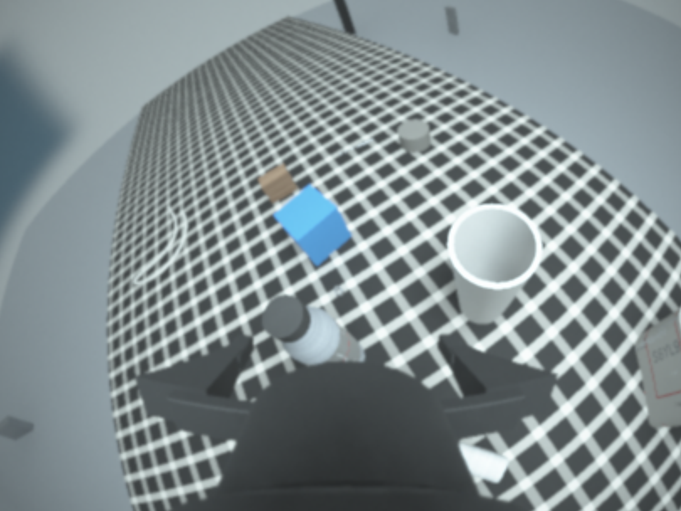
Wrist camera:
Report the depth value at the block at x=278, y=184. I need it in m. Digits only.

0.427

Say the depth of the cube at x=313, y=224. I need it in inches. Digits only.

12.9

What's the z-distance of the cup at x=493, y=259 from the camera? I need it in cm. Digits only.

25.7

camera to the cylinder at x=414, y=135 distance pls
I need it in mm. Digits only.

395

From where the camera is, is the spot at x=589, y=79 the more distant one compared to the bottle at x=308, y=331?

Yep.

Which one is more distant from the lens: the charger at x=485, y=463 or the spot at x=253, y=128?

spot at x=253, y=128

